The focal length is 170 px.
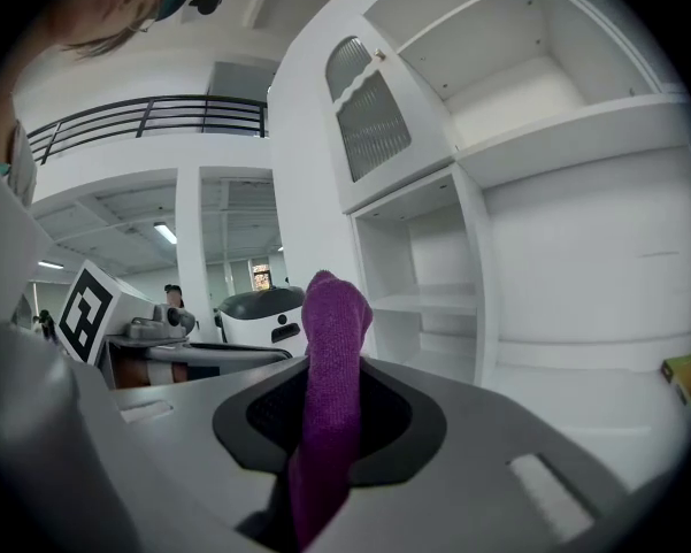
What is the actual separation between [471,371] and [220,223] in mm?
3887

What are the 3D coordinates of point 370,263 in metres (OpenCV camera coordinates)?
(0.069, -0.034, 0.469)

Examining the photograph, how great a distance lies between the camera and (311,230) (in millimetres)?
1138

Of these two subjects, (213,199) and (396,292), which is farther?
(213,199)

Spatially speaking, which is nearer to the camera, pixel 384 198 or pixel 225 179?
pixel 384 198

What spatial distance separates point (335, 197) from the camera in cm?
86.8

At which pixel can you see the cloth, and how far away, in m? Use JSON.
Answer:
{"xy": [329, 397], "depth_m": 0.071}

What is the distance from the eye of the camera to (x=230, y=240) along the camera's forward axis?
11.941ft

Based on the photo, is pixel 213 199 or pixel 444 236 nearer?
pixel 444 236

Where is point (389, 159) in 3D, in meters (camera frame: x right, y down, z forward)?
(0.091, -0.239, 0.311)

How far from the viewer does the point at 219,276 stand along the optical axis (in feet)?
13.19

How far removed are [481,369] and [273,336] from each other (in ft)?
2.79

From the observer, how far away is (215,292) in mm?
3931

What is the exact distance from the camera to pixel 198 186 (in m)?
1.19

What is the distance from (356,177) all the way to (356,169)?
0.02 m

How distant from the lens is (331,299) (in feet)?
0.31

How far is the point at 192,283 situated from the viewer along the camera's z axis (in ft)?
3.78

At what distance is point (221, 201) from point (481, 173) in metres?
2.97
